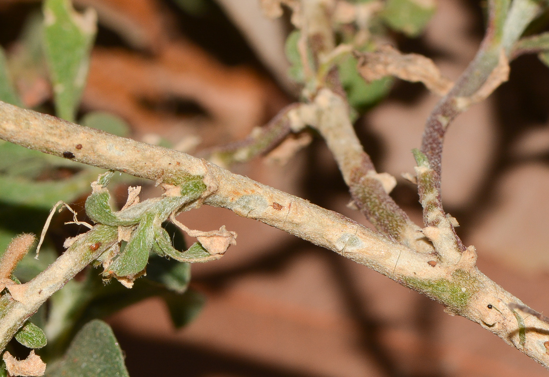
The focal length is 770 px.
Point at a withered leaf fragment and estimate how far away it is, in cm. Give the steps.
Pixel: (402, 68)
Edge pixels: (356, 56), (453, 83)
Size in the image = √((453 - 356)² + (83 - 56)²) = 101 px
True size ≈ 1.4 cm
Depth = focal length · true size / size in the image = 770 · 1.4 / 101 = 10.7 cm
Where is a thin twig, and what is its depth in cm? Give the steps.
Pixel: (253, 141)
Edge pixels: (214, 162), (299, 105)
Size in the image = √((299 - 214)² + (162 - 105)²) = 102 px
True size ≈ 1.6 cm
Depth = focal length · true size / size in the image = 770 · 1.6 / 102 = 12.1 cm
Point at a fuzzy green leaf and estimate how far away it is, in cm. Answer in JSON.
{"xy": [360, 86], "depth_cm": 12.8}
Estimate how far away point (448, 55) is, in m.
0.160
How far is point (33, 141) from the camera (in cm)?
7.5
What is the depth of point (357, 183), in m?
0.098
